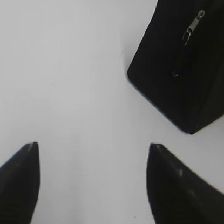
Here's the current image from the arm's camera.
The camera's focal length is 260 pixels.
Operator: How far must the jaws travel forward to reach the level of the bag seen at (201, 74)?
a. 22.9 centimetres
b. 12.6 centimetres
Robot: a
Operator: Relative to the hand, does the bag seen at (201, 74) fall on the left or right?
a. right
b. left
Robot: a
